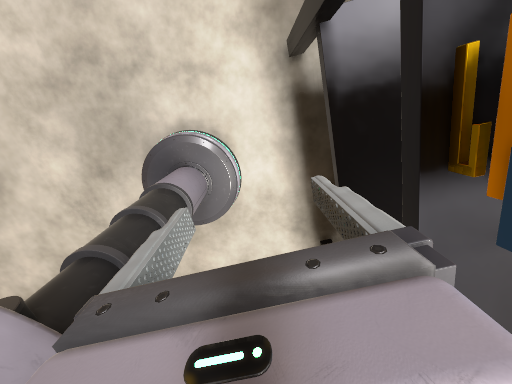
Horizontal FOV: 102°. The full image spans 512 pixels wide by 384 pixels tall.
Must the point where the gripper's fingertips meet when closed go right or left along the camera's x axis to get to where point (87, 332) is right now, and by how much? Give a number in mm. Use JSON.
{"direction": "left", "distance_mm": 46}

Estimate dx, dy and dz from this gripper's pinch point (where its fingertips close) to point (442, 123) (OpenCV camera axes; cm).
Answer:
(26.9, -10.8, 10.7)

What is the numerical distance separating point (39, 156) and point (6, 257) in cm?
75.0

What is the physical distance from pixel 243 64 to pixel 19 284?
77.17 inches

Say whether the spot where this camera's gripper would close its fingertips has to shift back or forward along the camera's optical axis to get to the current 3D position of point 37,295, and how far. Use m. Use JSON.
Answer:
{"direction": "forward", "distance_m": 0.078}

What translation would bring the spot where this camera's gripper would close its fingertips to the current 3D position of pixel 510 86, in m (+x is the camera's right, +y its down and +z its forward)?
(0.246, -0.111, 0.010)

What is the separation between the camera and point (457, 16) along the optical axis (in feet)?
0.83

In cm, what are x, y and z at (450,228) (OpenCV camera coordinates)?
(33.0, 6.2, 35.0)

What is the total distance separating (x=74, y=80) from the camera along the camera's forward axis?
3.215 ft

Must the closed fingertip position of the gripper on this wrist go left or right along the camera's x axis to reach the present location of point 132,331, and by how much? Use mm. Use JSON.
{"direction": "left", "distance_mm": 31}

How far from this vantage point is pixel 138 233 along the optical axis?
41.2 centimetres

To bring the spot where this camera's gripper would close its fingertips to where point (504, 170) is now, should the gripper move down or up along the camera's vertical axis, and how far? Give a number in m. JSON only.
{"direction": "up", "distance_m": 0.034}

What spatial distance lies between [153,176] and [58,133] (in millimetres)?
653

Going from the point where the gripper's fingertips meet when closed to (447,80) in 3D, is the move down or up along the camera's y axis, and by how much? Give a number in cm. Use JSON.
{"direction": "up", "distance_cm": 16.0}

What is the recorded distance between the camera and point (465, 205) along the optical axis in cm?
33.6

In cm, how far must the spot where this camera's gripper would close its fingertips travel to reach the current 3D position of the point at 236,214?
105.9

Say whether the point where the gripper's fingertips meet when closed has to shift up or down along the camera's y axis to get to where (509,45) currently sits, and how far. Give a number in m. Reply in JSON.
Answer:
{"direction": "up", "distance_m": 0.146}

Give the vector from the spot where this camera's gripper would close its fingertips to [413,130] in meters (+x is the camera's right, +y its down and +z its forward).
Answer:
(0.239, -0.103, 0.122)

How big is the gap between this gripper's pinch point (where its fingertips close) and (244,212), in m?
1.05

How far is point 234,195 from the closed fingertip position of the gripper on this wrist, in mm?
733
